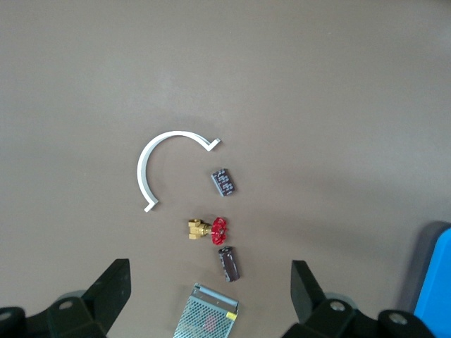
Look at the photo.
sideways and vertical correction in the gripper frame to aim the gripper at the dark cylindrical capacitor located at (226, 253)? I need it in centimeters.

0.7 centimeters right, 12.6 centimeters down.

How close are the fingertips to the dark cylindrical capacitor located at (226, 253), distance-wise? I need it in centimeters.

Approximately 37.5 centimeters.

